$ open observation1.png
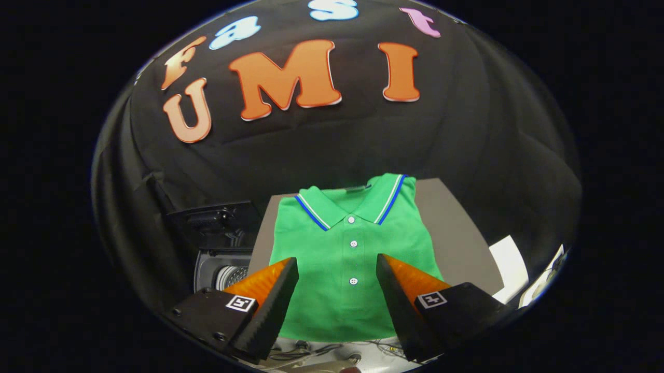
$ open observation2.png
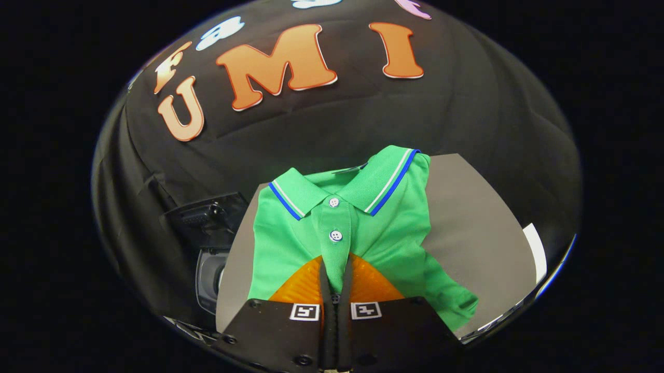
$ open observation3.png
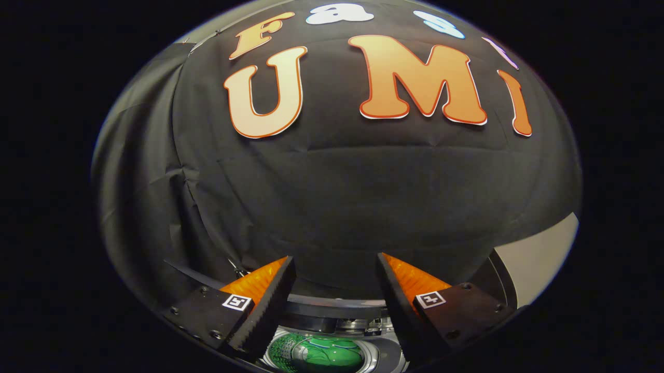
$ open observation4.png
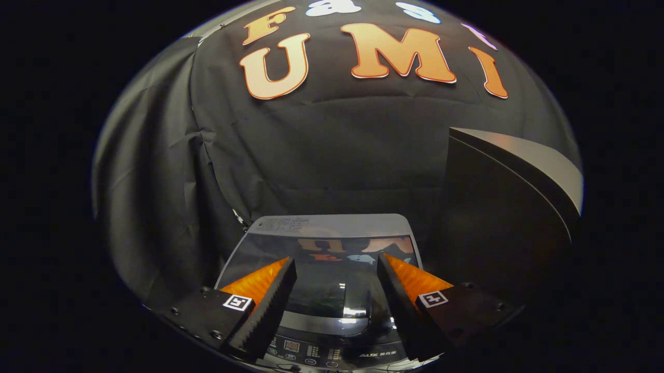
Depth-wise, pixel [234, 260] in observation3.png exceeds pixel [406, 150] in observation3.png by 26cm.
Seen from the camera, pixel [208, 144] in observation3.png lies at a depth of 50cm.
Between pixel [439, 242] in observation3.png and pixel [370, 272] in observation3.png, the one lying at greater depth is pixel [370, 272] in observation3.png.
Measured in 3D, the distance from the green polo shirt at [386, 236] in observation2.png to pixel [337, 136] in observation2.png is 55cm.
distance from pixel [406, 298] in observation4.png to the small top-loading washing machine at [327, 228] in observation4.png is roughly 30cm
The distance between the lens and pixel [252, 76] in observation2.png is 40cm.
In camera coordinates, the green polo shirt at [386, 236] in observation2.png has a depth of 15cm.
